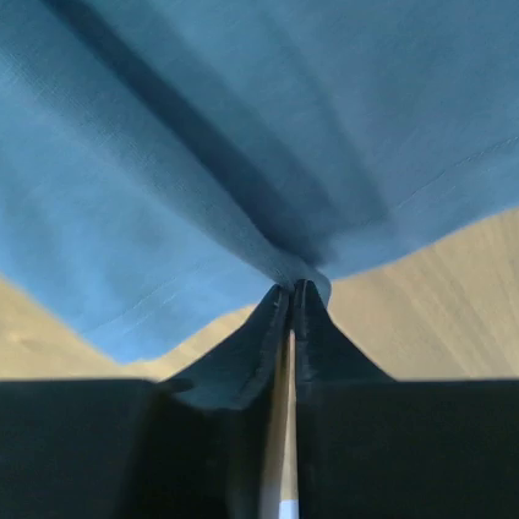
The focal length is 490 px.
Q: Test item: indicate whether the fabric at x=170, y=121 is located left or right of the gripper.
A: The answer is left.
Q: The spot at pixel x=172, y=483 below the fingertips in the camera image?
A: Yes.
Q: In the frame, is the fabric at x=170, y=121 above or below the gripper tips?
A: In the frame, the fabric at x=170, y=121 is above the gripper tips.
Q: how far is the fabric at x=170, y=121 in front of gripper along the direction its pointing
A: Roughly 1.1 in ahead of the tips.
